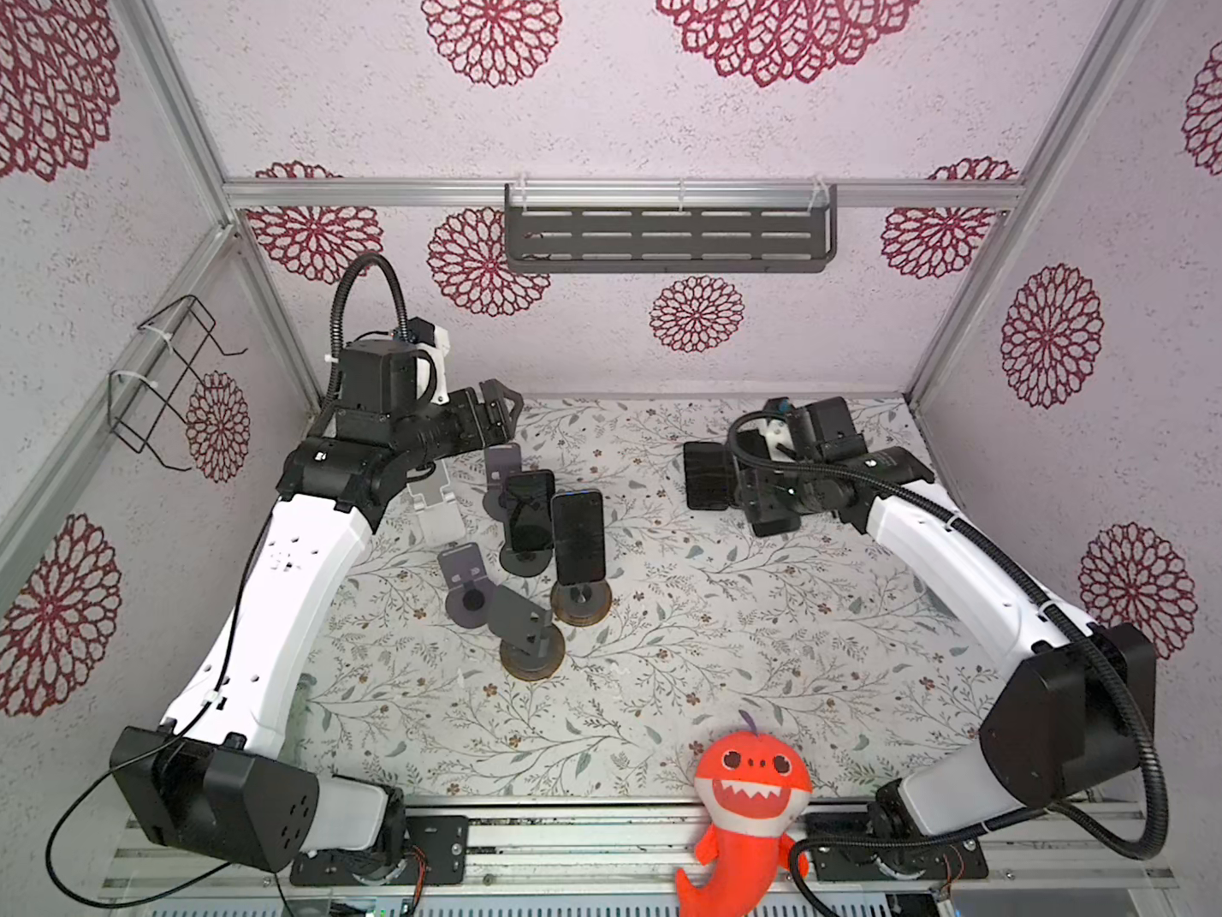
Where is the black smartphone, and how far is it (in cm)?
(706, 485), 110.2 cm
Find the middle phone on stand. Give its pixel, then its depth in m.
(581, 515), 0.868 m
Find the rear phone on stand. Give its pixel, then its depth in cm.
(530, 497), 106.9 cm
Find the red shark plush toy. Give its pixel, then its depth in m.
(749, 778), 0.732 m
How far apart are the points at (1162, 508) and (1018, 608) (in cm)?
46.9
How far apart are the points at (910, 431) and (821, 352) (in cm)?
22.1
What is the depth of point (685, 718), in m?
0.857
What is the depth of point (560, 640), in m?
0.928
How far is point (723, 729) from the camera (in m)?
0.849
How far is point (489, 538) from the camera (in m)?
1.043
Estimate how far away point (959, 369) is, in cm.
117.1
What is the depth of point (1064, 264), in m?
0.911
